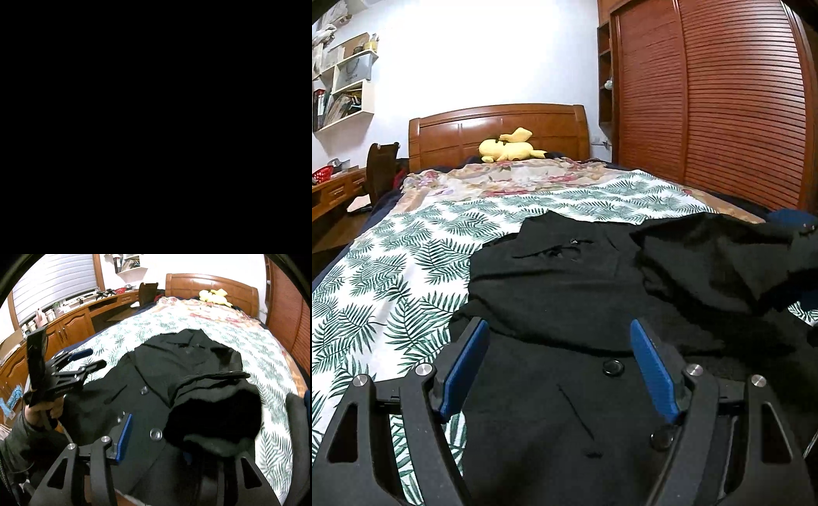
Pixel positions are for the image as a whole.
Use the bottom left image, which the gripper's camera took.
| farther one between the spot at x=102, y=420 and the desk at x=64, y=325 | desk at x=64, y=325 |
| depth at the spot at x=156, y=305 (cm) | 110.0 |
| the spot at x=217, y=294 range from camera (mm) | 1068 |
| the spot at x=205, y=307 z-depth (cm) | 104.6 |
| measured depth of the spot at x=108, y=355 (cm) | 33.9 |
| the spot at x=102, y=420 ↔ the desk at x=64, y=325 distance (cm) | 122.3 |
